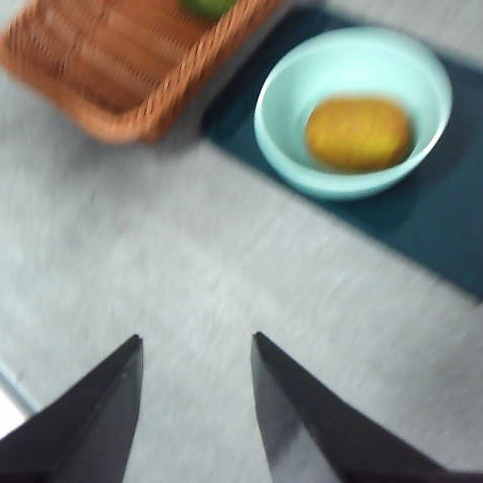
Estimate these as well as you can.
Hey, is the hand aimed at the brown wicker basket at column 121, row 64 to within about 2 inches?
=> no
How far away from the fingertips is the bowl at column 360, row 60? In inches, please.
=> approximately 11.2 inches
Moving forward 10 inches along where it's aimed, does the hand stay short of the brown wicker basket?
=> yes
